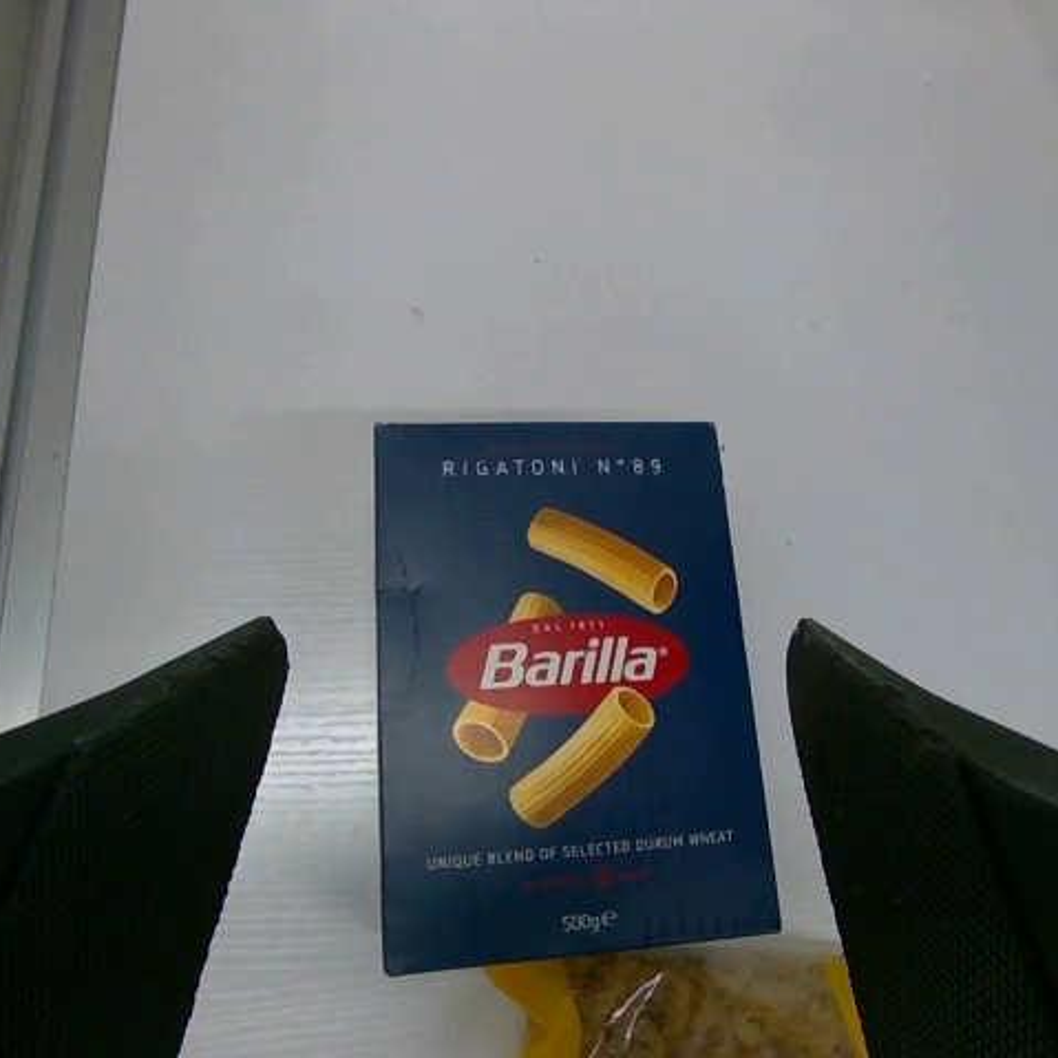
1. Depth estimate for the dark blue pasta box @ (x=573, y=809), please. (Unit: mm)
296
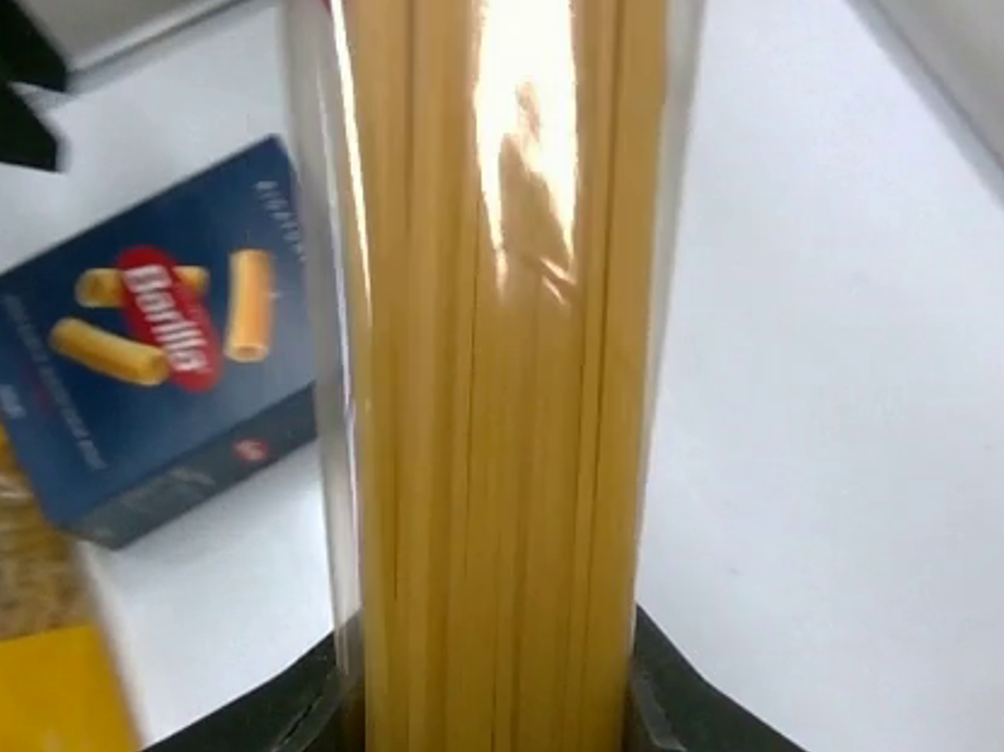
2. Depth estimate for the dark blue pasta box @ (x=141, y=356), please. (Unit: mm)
471
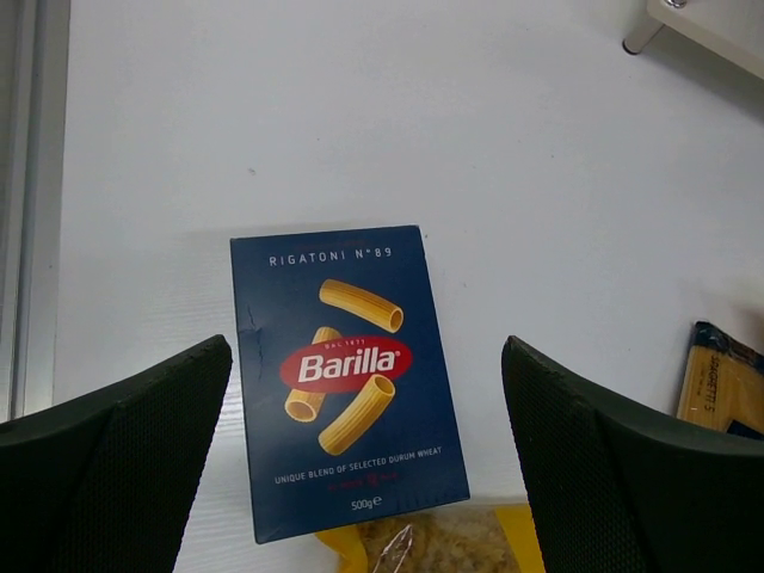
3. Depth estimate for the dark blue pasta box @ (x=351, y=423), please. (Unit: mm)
297
